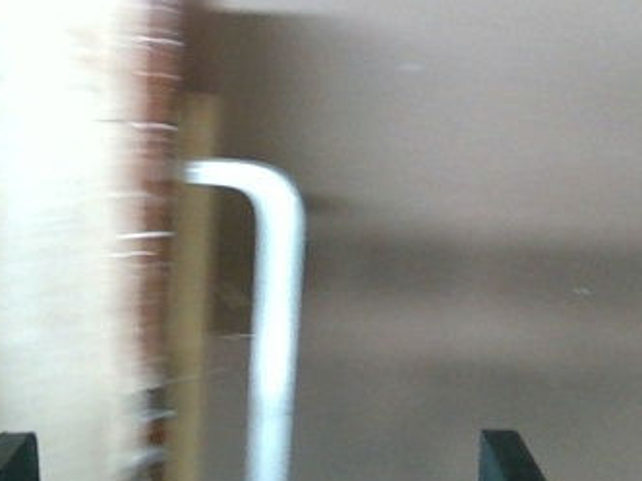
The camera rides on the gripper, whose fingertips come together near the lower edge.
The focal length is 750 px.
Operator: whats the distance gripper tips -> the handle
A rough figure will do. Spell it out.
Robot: ten centimetres
